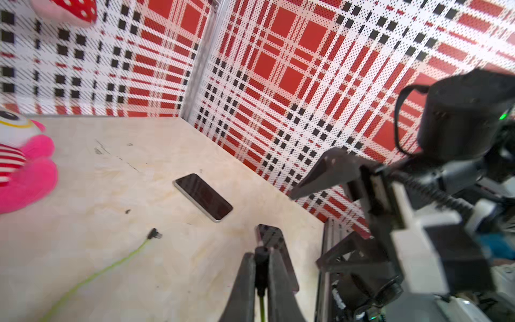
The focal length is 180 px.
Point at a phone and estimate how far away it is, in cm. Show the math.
Location: (190, 185)
Opposite edges: (183, 177), (225, 216)
Span in the image = sqrt((225 - 183)^2 + (216 - 177)^2) = 57 px
Real span ≈ 14.6 cm
Depth = focal length * real span / span in the image = 180 * 14.6 / 57 = 46.1 cm
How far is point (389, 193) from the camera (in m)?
0.194
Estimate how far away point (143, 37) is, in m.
0.546
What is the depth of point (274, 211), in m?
0.549
